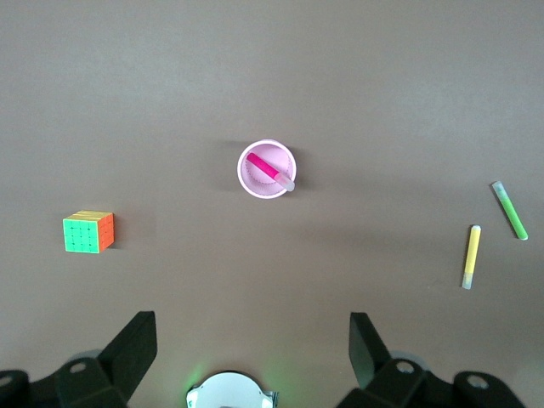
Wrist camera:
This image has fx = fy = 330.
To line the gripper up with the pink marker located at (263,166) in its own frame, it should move 0.007 metres to the left and 0.097 metres up.
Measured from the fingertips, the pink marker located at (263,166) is 0.399 metres away.
